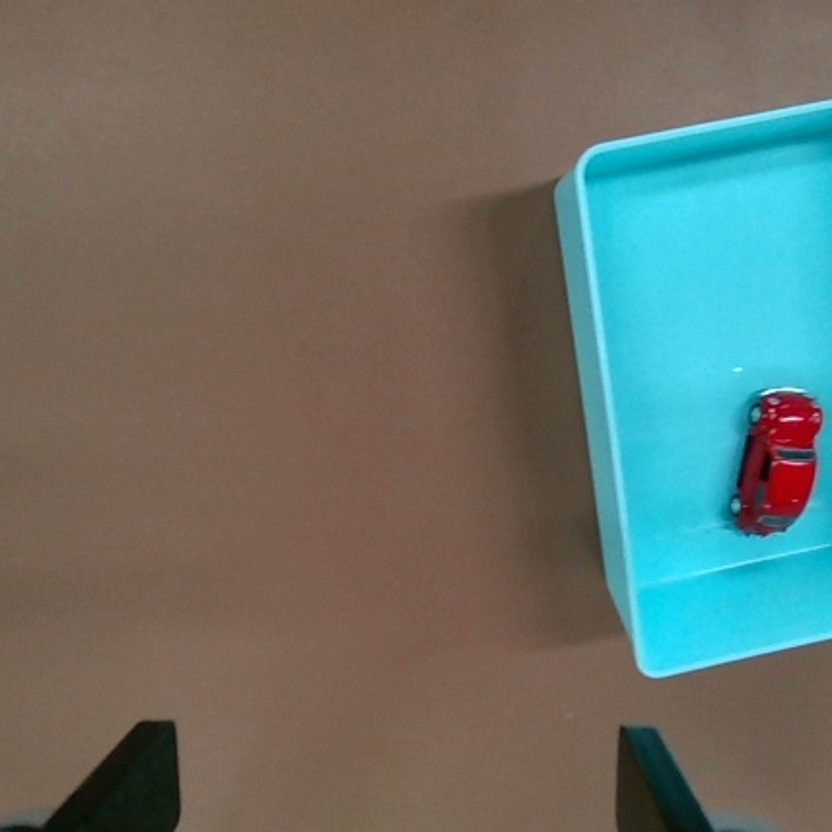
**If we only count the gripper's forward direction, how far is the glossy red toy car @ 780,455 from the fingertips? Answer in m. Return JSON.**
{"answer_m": 0.354}

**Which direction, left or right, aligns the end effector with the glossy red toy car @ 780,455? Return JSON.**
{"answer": "right"}

